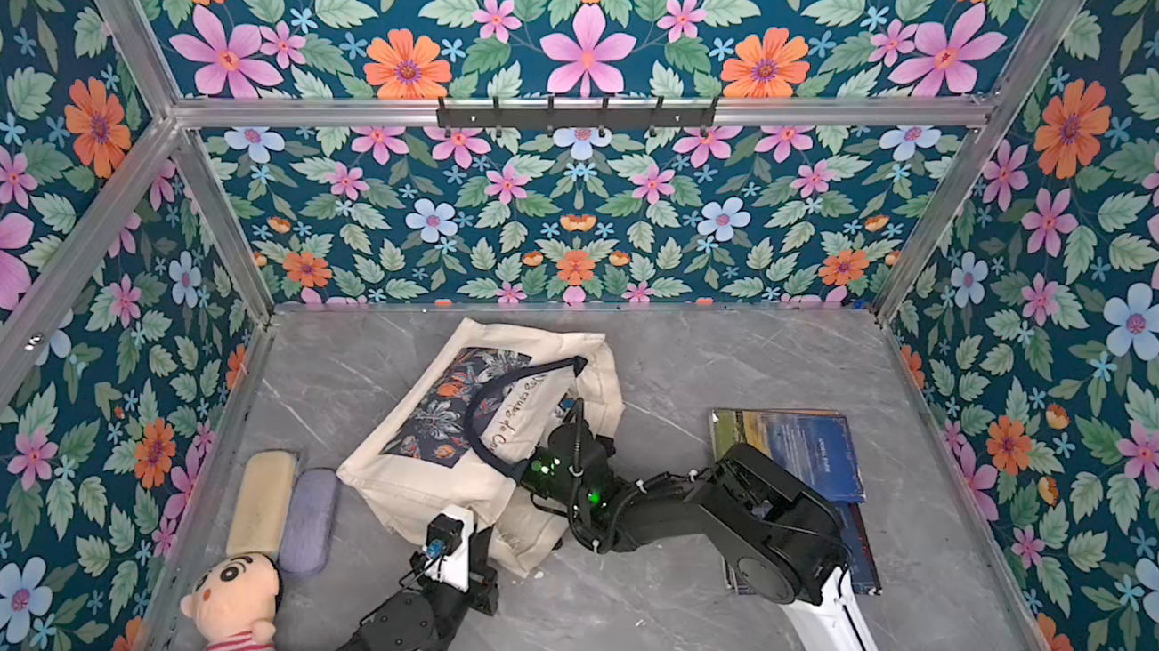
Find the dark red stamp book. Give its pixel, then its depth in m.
(741, 582), 0.599 m
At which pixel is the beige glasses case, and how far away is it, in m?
(257, 522), 0.910 m
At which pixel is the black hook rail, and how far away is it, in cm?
(604, 116), 92.4 cm
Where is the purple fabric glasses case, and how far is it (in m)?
(309, 525), 0.916 m
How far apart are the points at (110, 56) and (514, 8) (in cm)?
52.8
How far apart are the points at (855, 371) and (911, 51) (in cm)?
50.6
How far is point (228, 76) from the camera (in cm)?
92.1
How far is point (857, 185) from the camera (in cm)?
107.1
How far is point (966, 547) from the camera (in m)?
0.929
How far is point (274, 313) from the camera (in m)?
1.249
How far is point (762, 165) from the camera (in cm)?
104.2
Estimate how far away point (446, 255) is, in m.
1.173
